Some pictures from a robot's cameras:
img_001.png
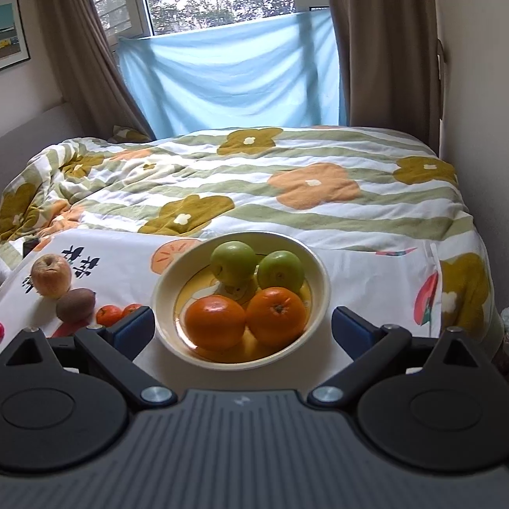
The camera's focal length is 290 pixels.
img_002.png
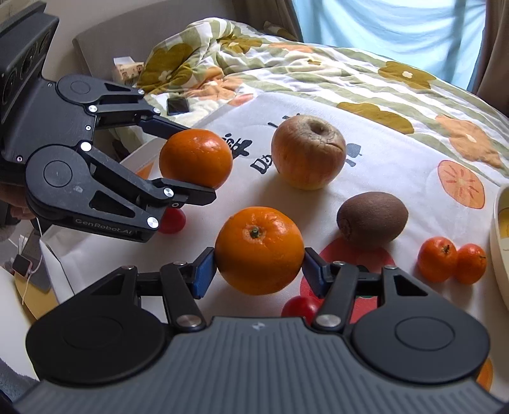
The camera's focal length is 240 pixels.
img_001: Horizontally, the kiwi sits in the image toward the left.
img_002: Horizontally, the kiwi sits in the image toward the right.
